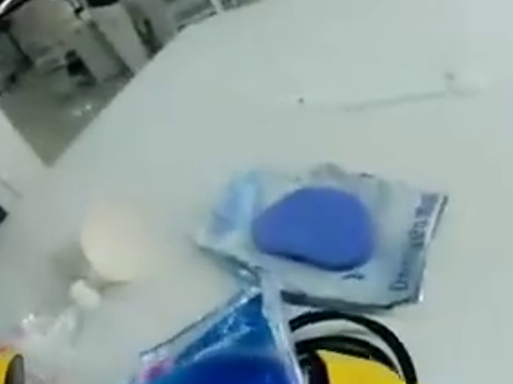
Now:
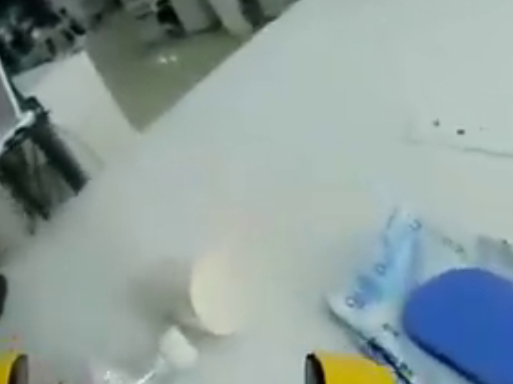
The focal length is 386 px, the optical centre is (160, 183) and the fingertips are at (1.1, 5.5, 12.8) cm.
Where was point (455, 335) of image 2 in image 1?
[298, 238]
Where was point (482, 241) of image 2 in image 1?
[315, 168]
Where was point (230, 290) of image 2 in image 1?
[118, 244]
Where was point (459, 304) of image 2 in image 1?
[298, 216]
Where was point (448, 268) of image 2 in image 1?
[285, 193]
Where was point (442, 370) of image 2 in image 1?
[293, 265]
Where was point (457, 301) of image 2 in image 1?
[296, 214]
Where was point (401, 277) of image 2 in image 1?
[248, 209]
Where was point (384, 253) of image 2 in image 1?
[232, 196]
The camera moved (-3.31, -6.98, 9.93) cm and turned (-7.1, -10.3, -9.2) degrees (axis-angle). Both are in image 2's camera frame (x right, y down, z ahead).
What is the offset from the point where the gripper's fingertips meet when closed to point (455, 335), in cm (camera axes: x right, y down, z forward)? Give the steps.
Same point in image 1: (298, 238)
Lens distortion: too large to triangulate
Estimated depth ≈ 17.9 cm
Right of the camera ≈ 19.0 cm
Down from the camera ≈ 9.8 cm
Offset = (right, down, depth) − fingertips = (19.0, 9.8, 17.9) − (1.1, 5.5, 12.8) = (17.9, 4.3, 5.1) cm
Between the fingers? no
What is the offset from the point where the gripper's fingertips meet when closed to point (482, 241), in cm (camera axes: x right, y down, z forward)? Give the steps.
Same point in image 1: (315, 168)
Lens distortion: too large to triangulate
Estimated depth ≈ 21.0 cm
Right of the camera ≈ 24.1 cm
Down from the camera ≈ 4.3 cm
Offset = (right, down, depth) − fingertips = (24.1, 4.3, 21.0) − (1.1, 5.5, 12.8) = (23.0, -1.2, 8.2) cm
Between the fingers? no
